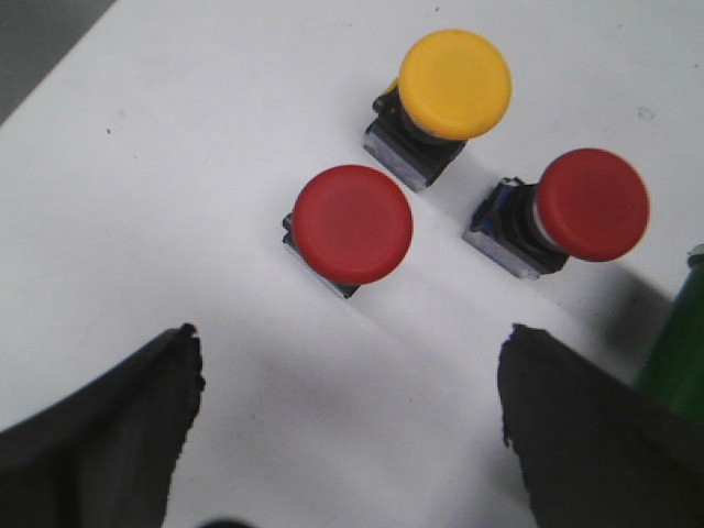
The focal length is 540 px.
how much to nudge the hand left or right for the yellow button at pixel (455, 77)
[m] The off-center distance of the yellow button at pixel (455, 77) from the gripper centerline is 0.036 m right.
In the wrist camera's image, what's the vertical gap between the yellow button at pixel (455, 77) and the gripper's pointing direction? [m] Looking through the wrist camera, the vertical separation between the gripper's forward line and the yellow button at pixel (455, 77) is 0.060 m up.
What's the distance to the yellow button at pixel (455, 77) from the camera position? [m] The scene depth at the yellow button at pixel (455, 77) is 0.180 m.
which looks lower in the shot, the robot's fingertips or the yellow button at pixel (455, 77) In the shot, the robot's fingertips appear lower than the yellow button at pixel (455, 77).
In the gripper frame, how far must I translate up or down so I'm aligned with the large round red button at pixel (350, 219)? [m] Looking through the wrist camera, the vertical separation between the gripper's forward line and the large round red button at pixel (350, 219) is 0.019 m up.
